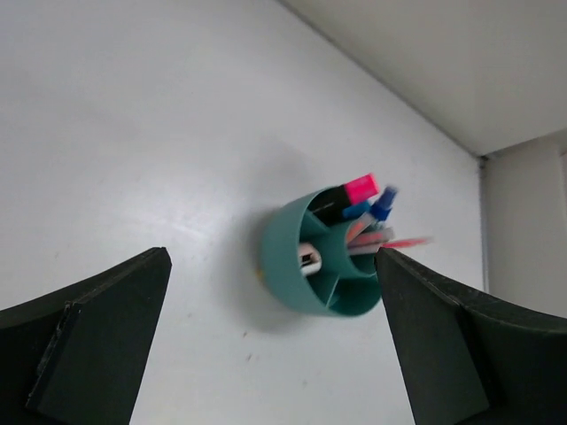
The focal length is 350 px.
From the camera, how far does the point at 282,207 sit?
0.44m

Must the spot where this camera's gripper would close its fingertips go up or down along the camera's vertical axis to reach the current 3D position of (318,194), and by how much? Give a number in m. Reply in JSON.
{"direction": "up", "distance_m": 0.043}

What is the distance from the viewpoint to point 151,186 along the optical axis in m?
0.36

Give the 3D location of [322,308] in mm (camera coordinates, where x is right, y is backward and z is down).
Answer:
(38, -359, 94)

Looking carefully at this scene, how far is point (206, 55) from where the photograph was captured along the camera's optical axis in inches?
17.28

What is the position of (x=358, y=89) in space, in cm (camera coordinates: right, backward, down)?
(12.9, -61.6, -22.8)

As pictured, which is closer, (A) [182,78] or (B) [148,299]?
(B) [148,299]

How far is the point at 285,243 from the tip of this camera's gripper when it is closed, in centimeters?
22.2

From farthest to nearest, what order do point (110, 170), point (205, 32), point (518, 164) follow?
point (518, 164), point (205, 32), point (110, 170)

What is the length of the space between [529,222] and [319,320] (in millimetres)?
623

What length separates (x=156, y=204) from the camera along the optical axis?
1.197ft

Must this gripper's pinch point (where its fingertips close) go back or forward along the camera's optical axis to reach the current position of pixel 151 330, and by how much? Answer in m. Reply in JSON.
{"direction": "back", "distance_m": 0.019}

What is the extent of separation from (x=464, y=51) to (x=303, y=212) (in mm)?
452

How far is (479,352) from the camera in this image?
0.07 m

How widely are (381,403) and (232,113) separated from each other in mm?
458

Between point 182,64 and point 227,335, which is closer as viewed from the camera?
point 227,335

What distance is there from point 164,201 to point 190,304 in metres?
0.11

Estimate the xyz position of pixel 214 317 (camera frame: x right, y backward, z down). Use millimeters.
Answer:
(-78, -379, 109)

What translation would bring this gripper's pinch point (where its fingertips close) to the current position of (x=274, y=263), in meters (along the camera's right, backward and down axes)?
(-0.007, -0.234, 0.034)

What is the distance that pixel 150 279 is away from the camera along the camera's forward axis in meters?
0.13

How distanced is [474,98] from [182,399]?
0.72 meters

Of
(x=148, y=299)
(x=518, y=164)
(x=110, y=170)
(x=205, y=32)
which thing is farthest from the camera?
(x=518, y=164)

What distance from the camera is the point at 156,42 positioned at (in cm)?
40.1

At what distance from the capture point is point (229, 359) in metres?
0.38

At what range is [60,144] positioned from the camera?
32.3cm

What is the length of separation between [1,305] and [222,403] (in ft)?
0.73

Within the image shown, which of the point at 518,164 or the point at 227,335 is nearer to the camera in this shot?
the point at 227,335
